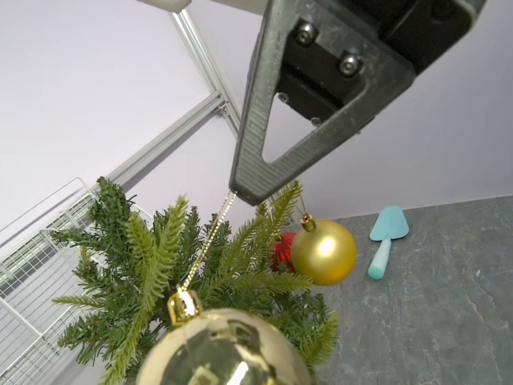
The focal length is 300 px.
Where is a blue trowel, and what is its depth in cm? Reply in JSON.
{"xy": [391, 225], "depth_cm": 62.0}
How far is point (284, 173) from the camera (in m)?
0.121
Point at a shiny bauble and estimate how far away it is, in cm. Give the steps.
Location: (324, 253)
Edges: (293, 239), (354, 265)
Size in pixels = sqrt((354 - 293)**2 + (265 - 239)**2) = 66 px
Real size ~ 5.7 cm
Distance from the camera = focal length * real size / size in pixels = 300 * 5.7 / 66 = 25.9 cm
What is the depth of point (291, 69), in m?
0.131
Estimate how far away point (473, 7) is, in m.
0.091
